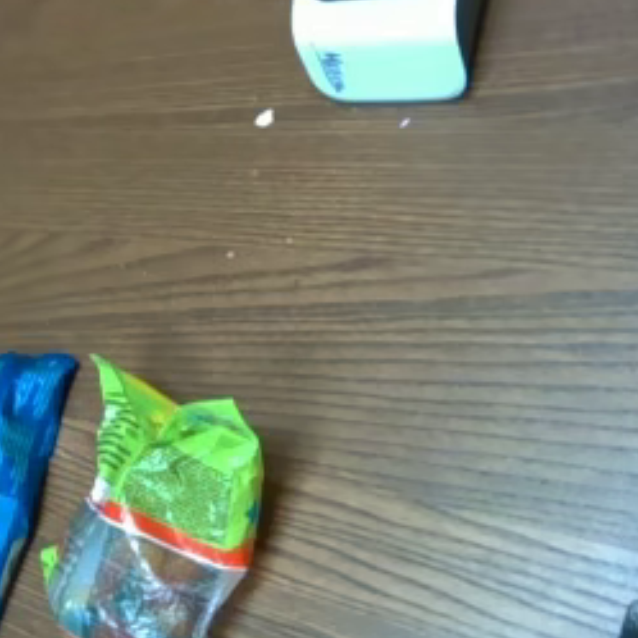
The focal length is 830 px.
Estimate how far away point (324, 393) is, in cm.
43.3
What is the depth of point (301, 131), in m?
0.493
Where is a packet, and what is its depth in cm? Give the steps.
Location: (147, 570)
Opposite edges: (75, 518), (249, 563)
Size in the image = √((249 − 75)² + (563 − 518)²) = 180 px
Actual size ≈ 9.3 cm
Depth = focal length × actual size / size in the image = 830 × 9.3 / 180 = 42.9 cm
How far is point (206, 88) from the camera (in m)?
0.543
